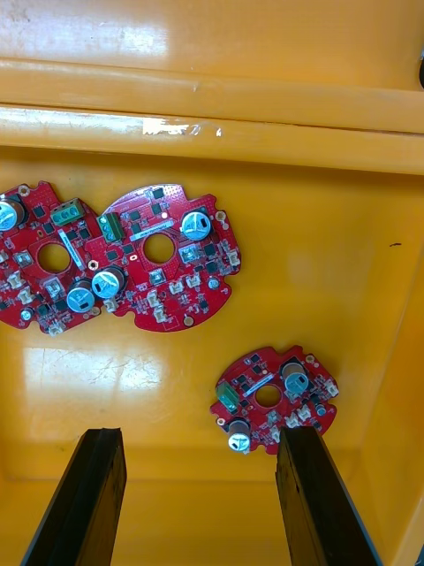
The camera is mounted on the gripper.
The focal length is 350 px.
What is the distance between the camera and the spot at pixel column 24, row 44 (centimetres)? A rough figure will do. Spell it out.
Eighteen centimetres
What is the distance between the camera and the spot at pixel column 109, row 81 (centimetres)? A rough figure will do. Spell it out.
Thirteen centimetres
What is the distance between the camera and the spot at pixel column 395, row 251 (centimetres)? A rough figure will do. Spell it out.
Twenty-three centimetres
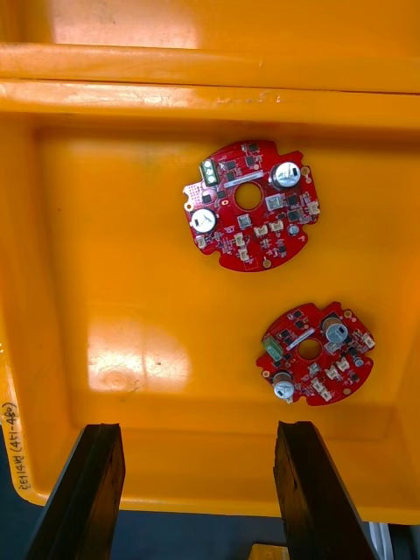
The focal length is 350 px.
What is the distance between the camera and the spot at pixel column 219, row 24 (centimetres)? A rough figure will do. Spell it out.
Twenty-one centimetres
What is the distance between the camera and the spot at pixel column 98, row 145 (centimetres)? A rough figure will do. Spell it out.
Twenty-four centimetres
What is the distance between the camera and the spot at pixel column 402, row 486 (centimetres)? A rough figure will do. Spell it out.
Twenty-eight centimetres
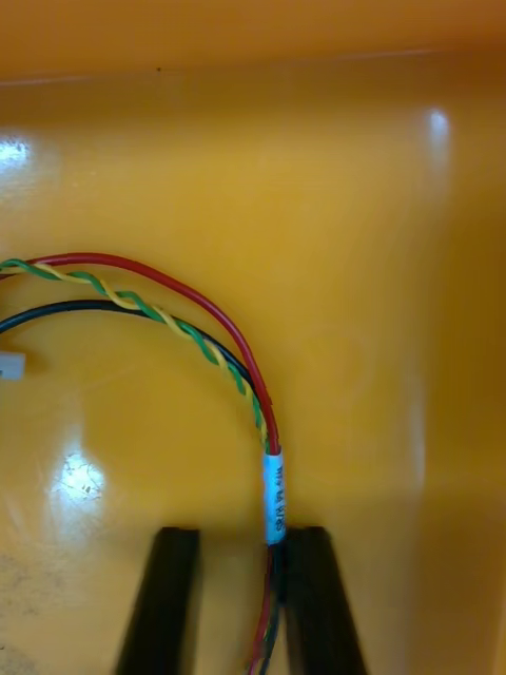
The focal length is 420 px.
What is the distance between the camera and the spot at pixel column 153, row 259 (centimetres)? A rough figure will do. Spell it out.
Eight centimetres
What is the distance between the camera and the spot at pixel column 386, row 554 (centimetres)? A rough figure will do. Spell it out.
Ten centimetres
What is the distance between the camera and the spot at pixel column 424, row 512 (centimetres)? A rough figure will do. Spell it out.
Ten centimetres
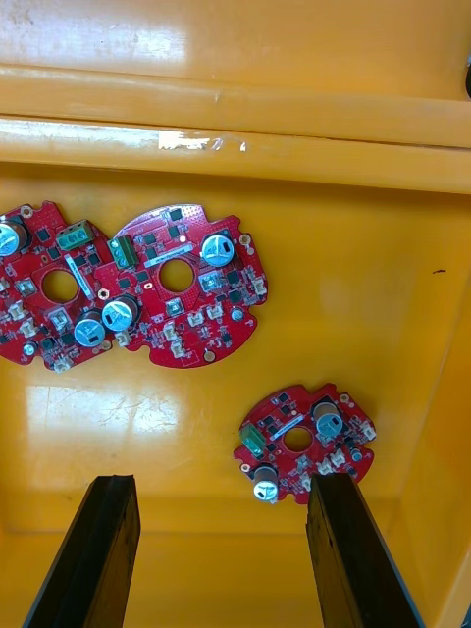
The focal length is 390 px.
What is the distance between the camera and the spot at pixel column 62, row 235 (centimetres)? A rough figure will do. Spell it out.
Twenty centimetres
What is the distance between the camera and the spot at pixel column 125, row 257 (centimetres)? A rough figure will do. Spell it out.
Twenty centimetres
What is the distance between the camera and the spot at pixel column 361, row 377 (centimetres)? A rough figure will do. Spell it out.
Twenty-five centimetres
